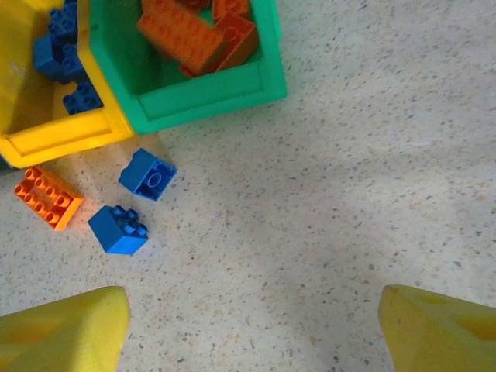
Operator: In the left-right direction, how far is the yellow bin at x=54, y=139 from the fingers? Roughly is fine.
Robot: 0.16 m to the left
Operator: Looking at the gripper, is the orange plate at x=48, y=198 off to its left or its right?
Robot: Left
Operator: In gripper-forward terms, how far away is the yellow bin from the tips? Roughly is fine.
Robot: Approx. 0.17 m
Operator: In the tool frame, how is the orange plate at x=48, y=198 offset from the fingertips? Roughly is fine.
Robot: 0.17 m to the left, then 0.05 m down, then 0.16 m forward
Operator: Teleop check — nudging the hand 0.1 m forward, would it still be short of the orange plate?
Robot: Yep
